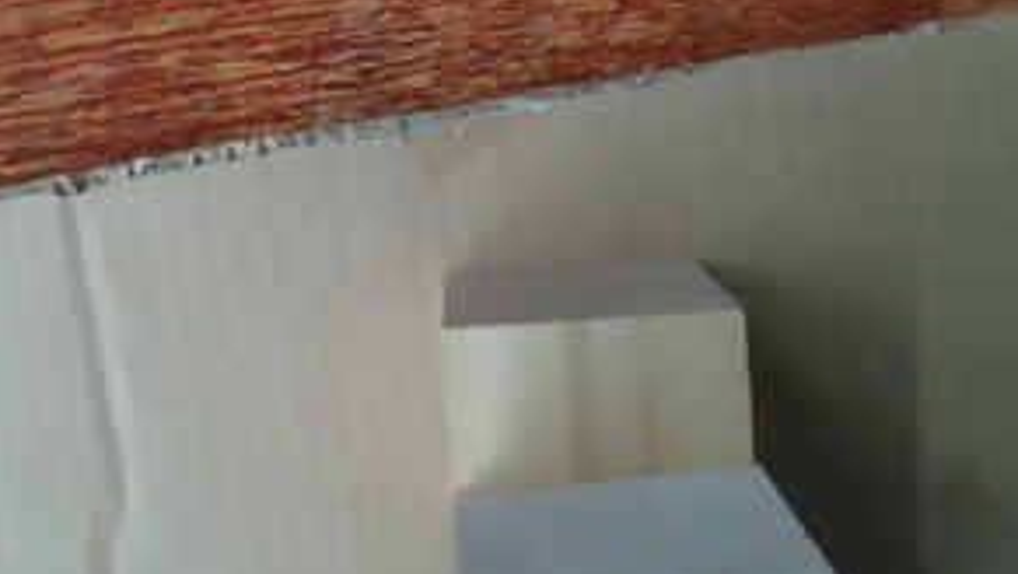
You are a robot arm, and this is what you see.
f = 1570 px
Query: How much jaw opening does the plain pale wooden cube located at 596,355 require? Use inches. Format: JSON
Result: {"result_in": 2.3}
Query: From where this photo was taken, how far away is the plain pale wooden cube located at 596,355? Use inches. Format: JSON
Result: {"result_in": 11.9}
